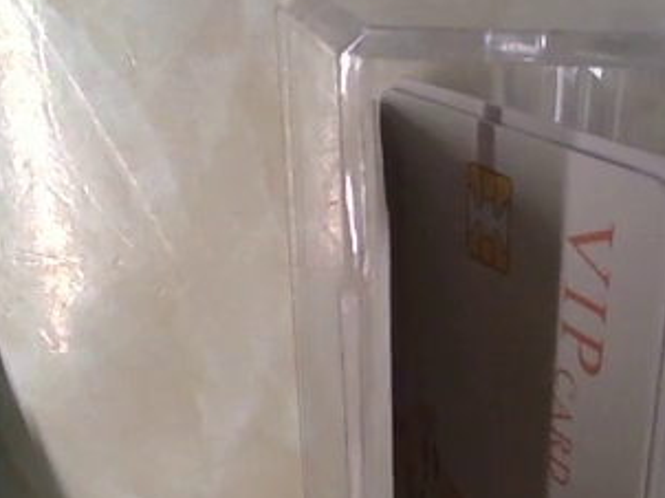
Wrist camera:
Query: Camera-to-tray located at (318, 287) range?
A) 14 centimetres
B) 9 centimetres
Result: A)
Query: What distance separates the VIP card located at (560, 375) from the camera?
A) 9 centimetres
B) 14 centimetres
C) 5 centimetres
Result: A)
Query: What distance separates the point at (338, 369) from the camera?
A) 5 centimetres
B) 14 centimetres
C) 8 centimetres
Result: B)
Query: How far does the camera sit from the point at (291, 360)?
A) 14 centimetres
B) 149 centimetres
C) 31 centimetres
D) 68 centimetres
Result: A)
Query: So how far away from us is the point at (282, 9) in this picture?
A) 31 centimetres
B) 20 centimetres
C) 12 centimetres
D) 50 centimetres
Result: C)
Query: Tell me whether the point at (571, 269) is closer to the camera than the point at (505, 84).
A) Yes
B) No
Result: A)
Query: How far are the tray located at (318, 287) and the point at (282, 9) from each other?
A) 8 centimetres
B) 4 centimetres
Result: B)
